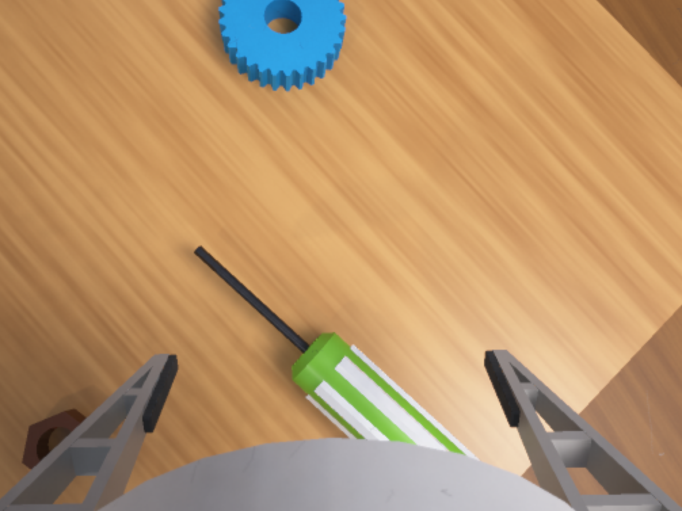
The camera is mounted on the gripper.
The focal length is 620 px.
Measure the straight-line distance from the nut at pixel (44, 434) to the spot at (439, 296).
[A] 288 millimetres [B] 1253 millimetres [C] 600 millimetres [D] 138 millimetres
[D]
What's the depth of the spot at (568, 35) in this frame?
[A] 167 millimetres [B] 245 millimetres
[B]
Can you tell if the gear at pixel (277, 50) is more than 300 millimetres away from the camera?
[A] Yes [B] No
[B]
